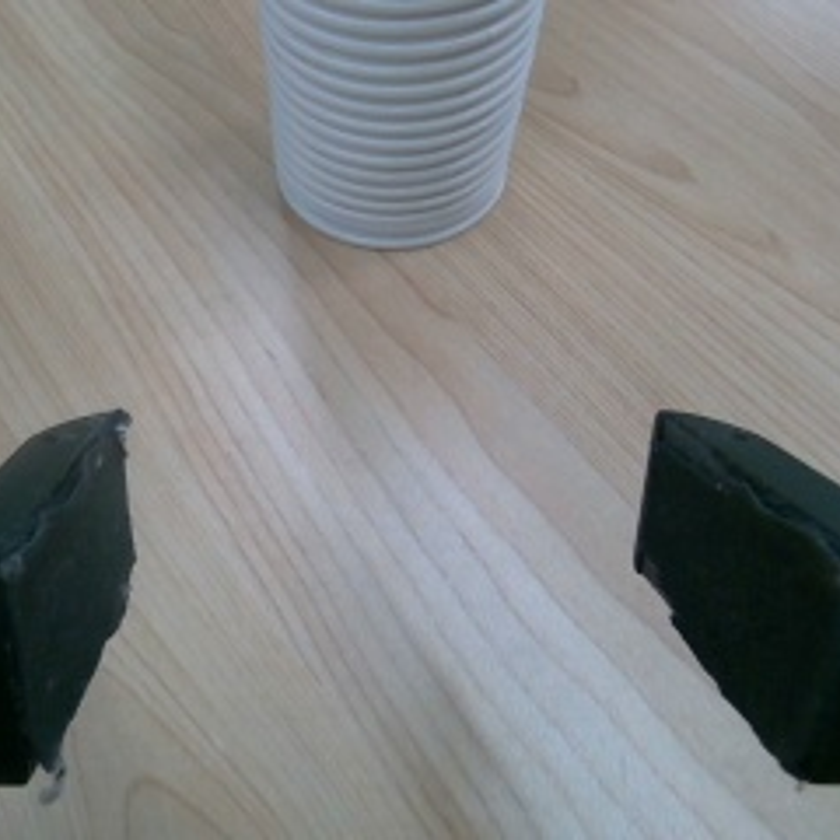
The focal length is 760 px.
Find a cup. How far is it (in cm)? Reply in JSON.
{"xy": [400, 75], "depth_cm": 17.4}
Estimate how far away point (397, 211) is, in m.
0.21
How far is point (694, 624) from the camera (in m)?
0.09
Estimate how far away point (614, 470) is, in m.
0.19
